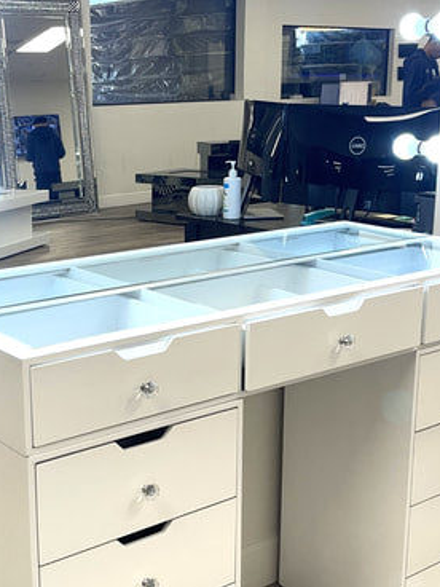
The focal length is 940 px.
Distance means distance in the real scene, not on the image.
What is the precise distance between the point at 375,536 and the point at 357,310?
0.64 meters

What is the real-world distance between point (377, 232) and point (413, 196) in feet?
0.48

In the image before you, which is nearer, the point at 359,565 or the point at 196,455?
the point at 196,455

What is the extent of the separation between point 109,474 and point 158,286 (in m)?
0.54

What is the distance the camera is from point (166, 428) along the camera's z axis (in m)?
1.68

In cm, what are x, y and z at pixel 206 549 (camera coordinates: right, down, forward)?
(-3, 48, 179)

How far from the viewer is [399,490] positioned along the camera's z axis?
2163 mm

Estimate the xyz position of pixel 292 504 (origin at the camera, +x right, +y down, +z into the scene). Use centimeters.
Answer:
(19, 55, 246)

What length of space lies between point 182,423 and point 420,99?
1.23 meters

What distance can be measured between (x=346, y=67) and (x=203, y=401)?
40.7 inches

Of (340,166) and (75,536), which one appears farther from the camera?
(340,166)

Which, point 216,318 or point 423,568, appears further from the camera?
point 423,568

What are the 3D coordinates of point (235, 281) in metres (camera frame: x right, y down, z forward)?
(0.03, -0.03, 2.18)

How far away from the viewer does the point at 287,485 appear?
2464 mm

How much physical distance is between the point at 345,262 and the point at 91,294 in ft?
2.36

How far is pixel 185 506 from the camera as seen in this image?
5.68 ft

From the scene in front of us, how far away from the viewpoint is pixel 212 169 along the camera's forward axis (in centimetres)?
217

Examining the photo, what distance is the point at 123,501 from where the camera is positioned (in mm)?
1636

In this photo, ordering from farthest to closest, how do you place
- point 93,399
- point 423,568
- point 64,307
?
point 423,568 > point 64,307 > point 93,399

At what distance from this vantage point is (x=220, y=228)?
2236 mm

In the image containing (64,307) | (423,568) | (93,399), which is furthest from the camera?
(423,568)

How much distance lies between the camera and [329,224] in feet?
8.06

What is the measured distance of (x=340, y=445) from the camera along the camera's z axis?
2.29 m
